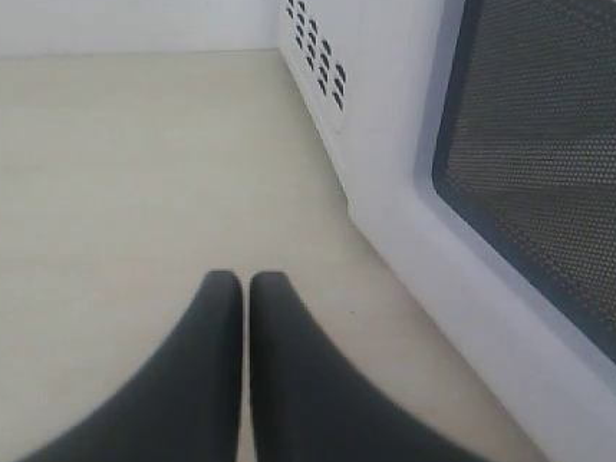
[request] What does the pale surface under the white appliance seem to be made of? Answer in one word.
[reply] Wood
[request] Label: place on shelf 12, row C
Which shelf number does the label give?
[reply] Shelf 12
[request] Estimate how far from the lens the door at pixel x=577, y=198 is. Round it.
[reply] 28 centimetres.
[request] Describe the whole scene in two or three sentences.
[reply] A pale, light-brown surface fills most of the view, with a white boxy appliance standing on the right. The appliance has a dark panel on its front and vents on its side. Two dark, blurry gripper fingers reach in from the bottom of the photo.
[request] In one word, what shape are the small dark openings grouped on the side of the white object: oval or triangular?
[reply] Oval
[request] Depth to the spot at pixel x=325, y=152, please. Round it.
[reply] 54 centimetres.
